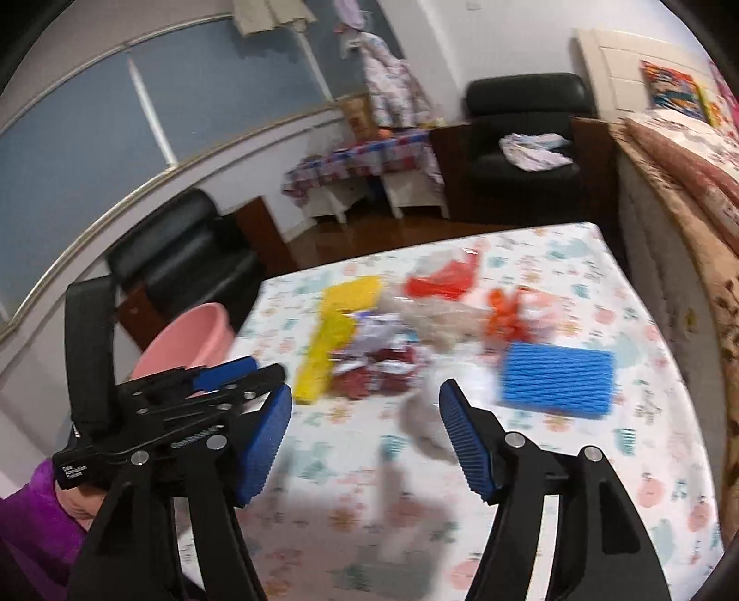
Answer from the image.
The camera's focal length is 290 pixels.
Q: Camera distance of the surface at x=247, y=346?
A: 36.4 centimetres
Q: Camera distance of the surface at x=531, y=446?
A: 6.6 centimetres
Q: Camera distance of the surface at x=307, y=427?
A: 23.9 centimetres
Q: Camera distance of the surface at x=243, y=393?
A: 15.9 centimetres
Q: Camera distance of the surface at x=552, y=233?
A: 30.8 centimetres
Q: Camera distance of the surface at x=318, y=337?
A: 25.2 centimetres
